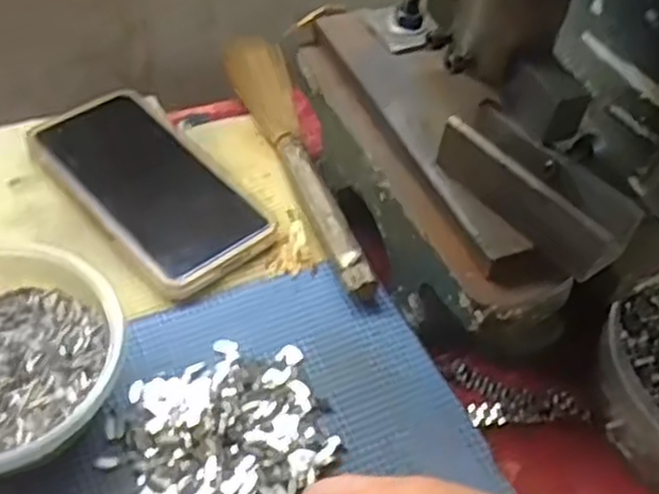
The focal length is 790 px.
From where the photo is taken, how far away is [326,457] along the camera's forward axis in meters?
0.355

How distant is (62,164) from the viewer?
0.457m

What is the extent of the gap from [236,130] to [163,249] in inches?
4.50

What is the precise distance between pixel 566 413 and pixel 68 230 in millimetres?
280

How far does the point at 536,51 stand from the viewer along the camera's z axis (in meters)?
0.355

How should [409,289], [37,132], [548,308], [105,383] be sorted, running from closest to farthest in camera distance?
[105,383]
[548,308]
[409,289]
[37,132]

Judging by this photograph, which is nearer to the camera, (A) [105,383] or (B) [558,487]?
(A) [105,383]

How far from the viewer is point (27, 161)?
1.549 feet

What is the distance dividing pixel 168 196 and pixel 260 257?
65mm

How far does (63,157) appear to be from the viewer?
46.0 centimetres

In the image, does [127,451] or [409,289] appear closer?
[127,451]

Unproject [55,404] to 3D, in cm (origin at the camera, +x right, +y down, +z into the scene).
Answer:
(-11.6, 6.7, 33.2)

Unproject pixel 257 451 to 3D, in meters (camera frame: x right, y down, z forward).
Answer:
(-0.032, 0.091, 0.350)

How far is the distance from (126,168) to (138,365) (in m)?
0.130

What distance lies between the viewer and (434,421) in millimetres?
378

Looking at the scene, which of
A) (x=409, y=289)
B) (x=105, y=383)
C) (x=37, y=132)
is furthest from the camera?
(x=37, y=132)

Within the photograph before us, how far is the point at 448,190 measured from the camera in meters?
0.371

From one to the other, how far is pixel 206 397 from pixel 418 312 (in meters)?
0.116

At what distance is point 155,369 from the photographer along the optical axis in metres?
0.378

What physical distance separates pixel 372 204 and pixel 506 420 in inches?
4.99

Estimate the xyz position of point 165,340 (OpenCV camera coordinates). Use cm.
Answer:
(-8.2, 4.7, 39.4)

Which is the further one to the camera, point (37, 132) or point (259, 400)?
point (37, 132)

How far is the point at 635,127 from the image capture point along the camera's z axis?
0.417 meters
